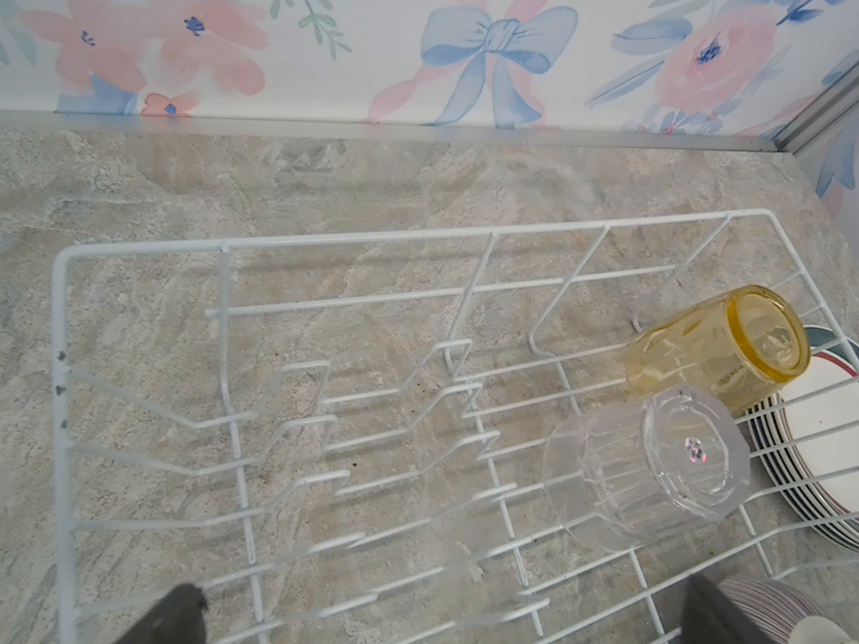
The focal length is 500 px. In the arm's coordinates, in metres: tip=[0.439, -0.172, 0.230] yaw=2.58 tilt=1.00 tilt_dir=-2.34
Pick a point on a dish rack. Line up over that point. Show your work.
Dish rack: at (313, 398)
Spot straight below the gripper: (307, 619)
Gap right in the image ≈ -0.010 m
Gap up in the image ≈ 0.117 m
Image right, in the arm's axes = (cos(yaw), sin(yaw)) = (cos(2.58), sin(2.58)) = (-0.846, 0.533)
Image up, in the arm's axes = (-sin(yaw), cos(yaw)) = (-0.533, -0.846)
Move = gap right × image right + gap up × image up = -0.010 × (-0.846, 0.533) + 0.117 × (-0.533, -0.846) = (-0.054, -0.104) m
Target = tip + move = (0.439, -0.172) + (-0.054, -0.104) = (0.385, -0.276) m
Length of the move = √((-0.054)² + (-0.104)²) = 0.117 m
Lined up before moving (within 0.02 m)? 0.117 ≥ 0.02, so no
